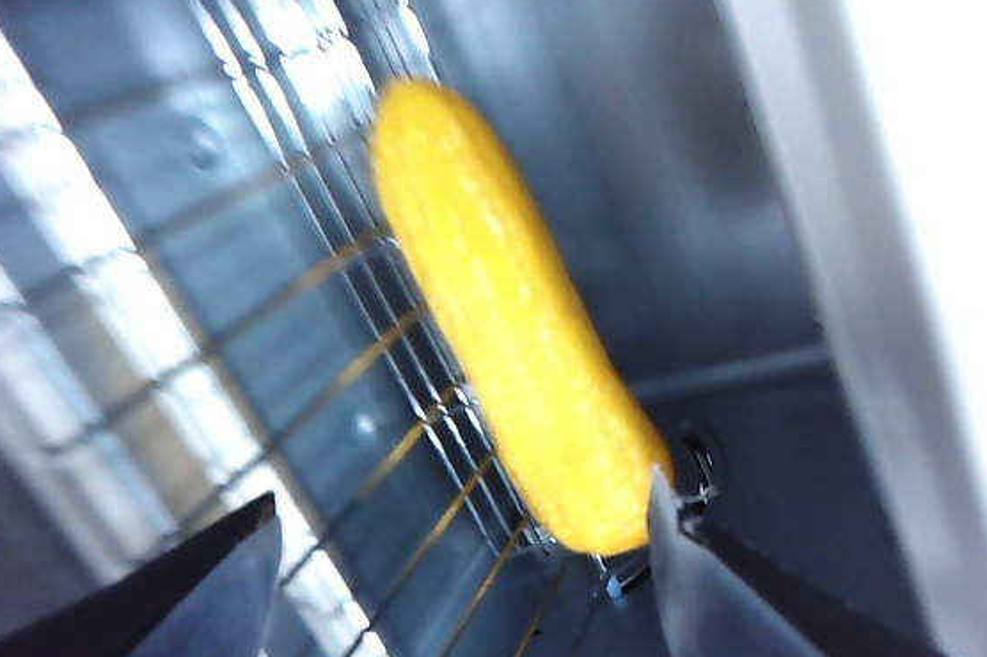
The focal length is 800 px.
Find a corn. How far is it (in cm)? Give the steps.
Pixel: (512, 343)
Endpoints: (458, 362), (579, 298)
Size in the image = √((579 - 458)² + (362 - 298)²) = 137 px
Real size ≈ 3.6 cm
Depth = focal length × real size / size in the image = 800 × 3.6 / 137 = 21.0 cm
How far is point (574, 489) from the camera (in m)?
0.204
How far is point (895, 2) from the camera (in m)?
0.105
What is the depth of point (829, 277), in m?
0.119
